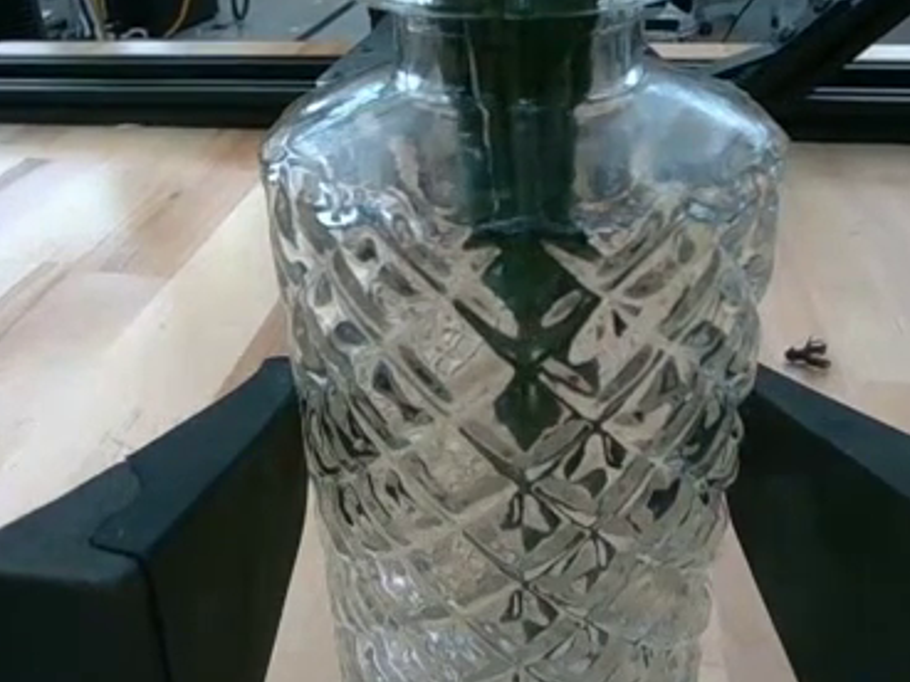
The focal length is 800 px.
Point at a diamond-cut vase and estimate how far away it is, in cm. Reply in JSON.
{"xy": [520, 181], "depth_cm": 7.2}
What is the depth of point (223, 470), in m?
0.073
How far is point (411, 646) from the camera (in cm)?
9.5
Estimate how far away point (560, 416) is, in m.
0.077
